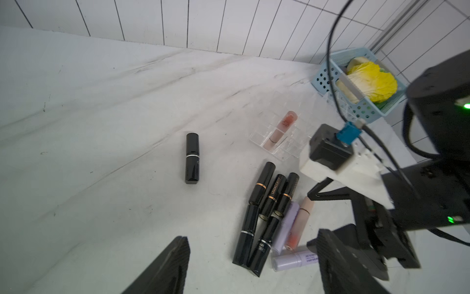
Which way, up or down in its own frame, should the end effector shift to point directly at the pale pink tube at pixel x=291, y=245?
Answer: Down
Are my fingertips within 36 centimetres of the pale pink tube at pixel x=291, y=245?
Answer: Yes
